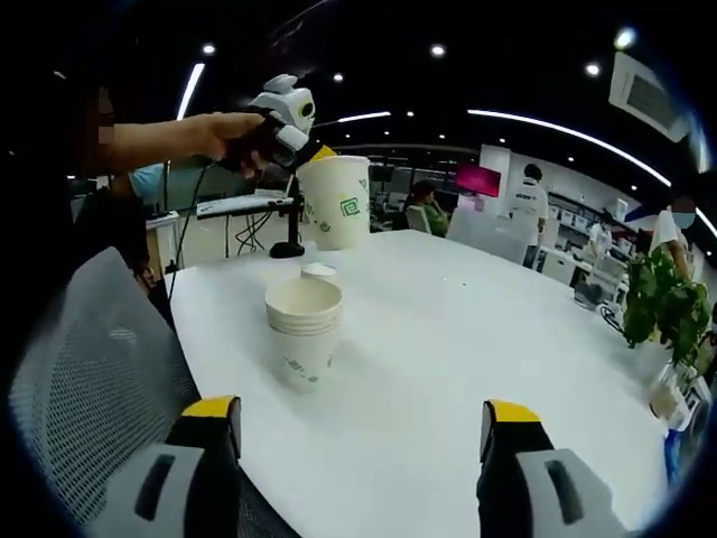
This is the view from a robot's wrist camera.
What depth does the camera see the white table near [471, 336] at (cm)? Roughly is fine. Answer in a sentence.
In camera coordinates, the white table near [471, 336] has a depth of 36 cm.

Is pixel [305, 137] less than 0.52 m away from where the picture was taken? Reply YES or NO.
YES

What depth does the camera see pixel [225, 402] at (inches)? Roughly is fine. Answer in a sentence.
From where the picture was taken, pixel [225, 402] is about 3 in away.

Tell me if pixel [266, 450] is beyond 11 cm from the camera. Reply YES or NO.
YES

